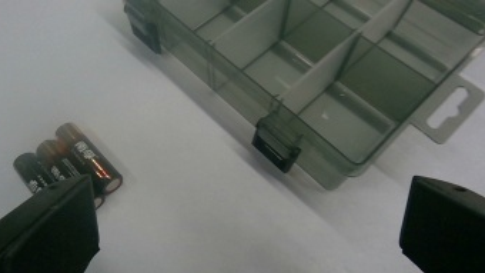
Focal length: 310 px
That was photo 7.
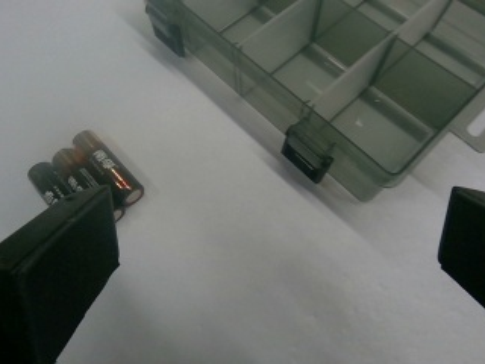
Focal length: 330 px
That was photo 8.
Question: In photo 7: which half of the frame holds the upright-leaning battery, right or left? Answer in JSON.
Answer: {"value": "left"}

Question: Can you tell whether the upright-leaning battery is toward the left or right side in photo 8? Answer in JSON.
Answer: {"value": "left"}

